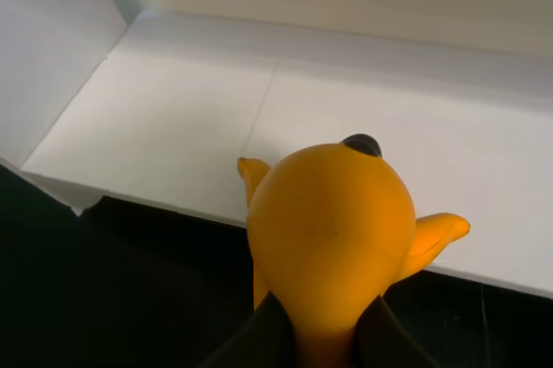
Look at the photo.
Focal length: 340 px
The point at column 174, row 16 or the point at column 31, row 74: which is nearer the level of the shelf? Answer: point at column 174, row 16
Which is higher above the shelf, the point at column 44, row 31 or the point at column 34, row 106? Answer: point at column 44, row 31
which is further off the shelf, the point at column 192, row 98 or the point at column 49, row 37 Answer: point at column 49, row 37
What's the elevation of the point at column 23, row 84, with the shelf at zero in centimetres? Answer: 3.4
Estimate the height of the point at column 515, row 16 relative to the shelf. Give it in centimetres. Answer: 3.6
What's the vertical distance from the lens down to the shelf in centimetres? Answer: 20.4
